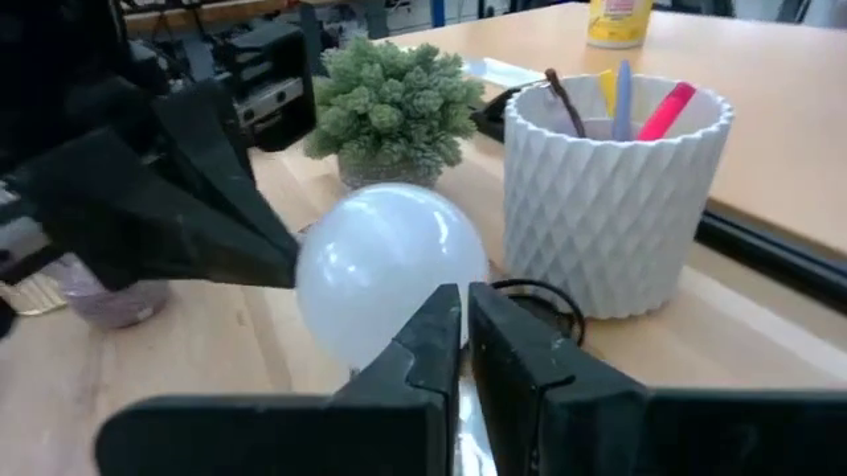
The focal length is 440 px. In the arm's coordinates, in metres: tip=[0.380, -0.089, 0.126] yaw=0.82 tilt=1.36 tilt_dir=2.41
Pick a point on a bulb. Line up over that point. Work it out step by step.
Bulb: at (384, 265)
Going straight down, the gripper lands: below the image
Offset right in the image: about -0.022 m
Offset up in the image: about 0.011 m
Image right, in the arm's axes = (cos(yaw), sin(yaw)) = (cos(0.82), sin(0.82)) = (0.682, 0.731)
Image up, in the arm's axes = (-sin(yaw), cos(yaw)) = (-0.731, 0.682)
Move = offset right * image right + offset up * image up = -0.022 * (0.682, 0.731) + 0.011 * (-0.731, 0.682) = (-0.023, -0.009) m
Target = tip + move = (0.380, -0.089) + (-0.023, -0.009) = (0.357, -0.098) m
Length of the move = sqrt((-0.023)^2 + (-0.009)^2) = 0.025 m
Lined up before moving (within 0.02 m)? 0.025 >= 0.02, so no
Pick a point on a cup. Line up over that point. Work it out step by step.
Cup: at (618, 198)
Going straight down, the gripper lands: below the image
Offset right in the image: about 0.078 m
Offset up in the image: about 0.103 m
Image right, in the arm's axes = (cos(yaw), sin(yaw)) = (cos(0.82), sin(0.82)) = (0.682, 0.731)
Image up, in the arm's axes = (-sin(yaw), cos(yaw)) = (-0.731, 0.682)
Move = offset right * image right + offset up * image up = 0.078 * (0.682, 0.731) + 0.103 * (-0.731, 0.682) = (-0.022, 0.127) m
Target = tip + move = (0.380, -0.089) + (-0.022, 0.127) = (0.358, 0.038) m
Length of the move = sqrt((-0.022)^2 + 0.127^2) = 0.129 m
Lined up before moving (within 0.02 m)? 0.129 >= 0.02, so no
